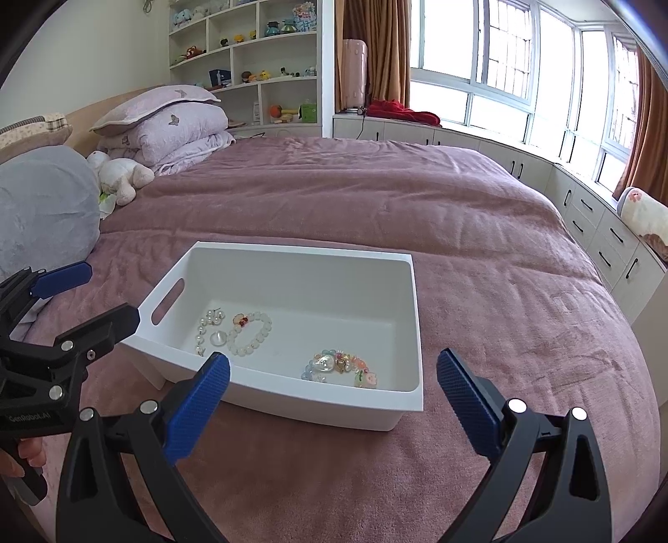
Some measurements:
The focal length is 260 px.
- Tell me how far into the scene the spot at (265, 432) sits, measured from the camera.
A) 217 mm
B) 444 mm
- A
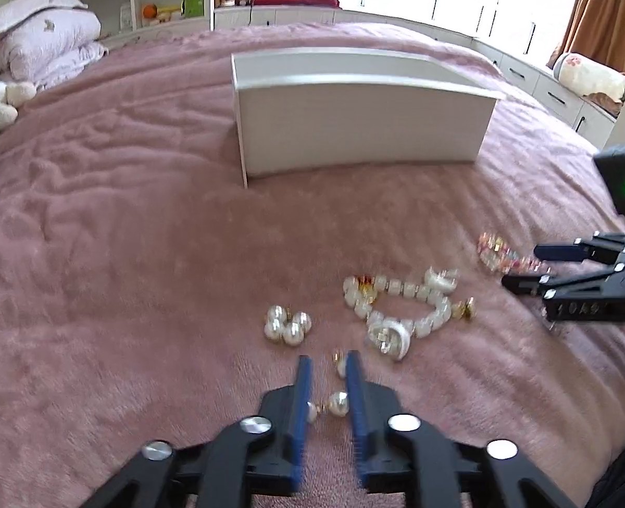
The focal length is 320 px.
- Tell me how far into the scene the spot at (61, 181) sits, measured from the camera.
A) 329 mm
B) 230 mm
- A
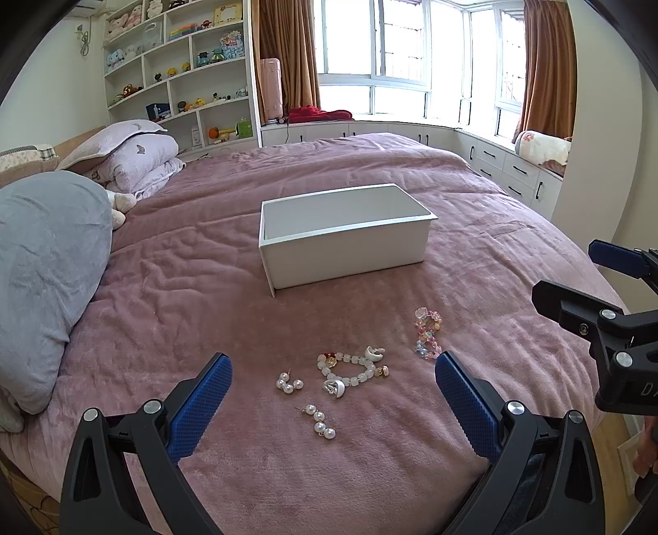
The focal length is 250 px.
- Tell me how far into the scene the spot at (230, 141) sits, measured from the camera.
A) 1394 mm
B) 2550 mm
- A
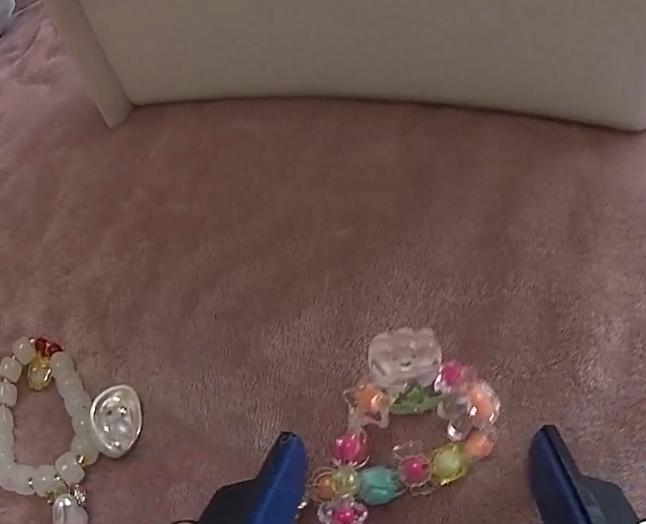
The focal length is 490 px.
- Tell me how far into the scene the spot at (359, 236) sits, measured from the camera.
A) 161 mm
B) 77 mm
C) 234 mm
D) 111 mm
- A
